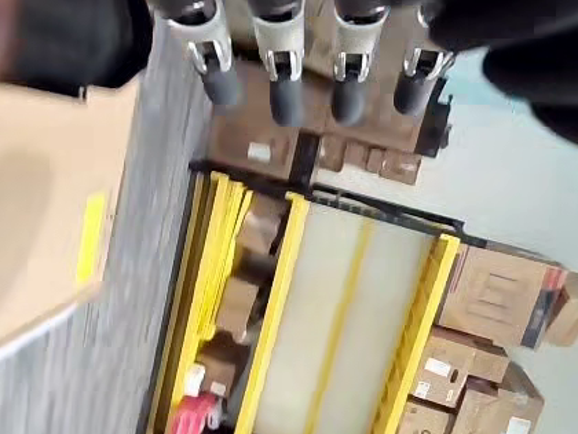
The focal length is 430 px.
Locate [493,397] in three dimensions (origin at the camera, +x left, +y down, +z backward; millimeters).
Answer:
(-897, 791, -1879)

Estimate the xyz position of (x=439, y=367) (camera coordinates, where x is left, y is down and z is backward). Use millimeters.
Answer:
(-672, 668, -1912)

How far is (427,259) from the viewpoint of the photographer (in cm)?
204.6

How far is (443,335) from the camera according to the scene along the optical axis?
190.3 centimetres

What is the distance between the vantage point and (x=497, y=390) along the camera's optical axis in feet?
6.190

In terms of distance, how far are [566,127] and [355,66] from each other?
3.34 inches

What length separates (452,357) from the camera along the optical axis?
74.72 inches

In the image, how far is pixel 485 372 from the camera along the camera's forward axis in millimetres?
1885

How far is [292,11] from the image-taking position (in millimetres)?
108

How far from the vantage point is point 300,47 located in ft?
0.463

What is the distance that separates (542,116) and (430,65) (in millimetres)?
65

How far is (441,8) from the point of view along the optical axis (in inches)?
2.76

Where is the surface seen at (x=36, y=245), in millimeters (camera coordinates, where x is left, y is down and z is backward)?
(244, 28, -427)

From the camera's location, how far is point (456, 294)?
1.869 meters
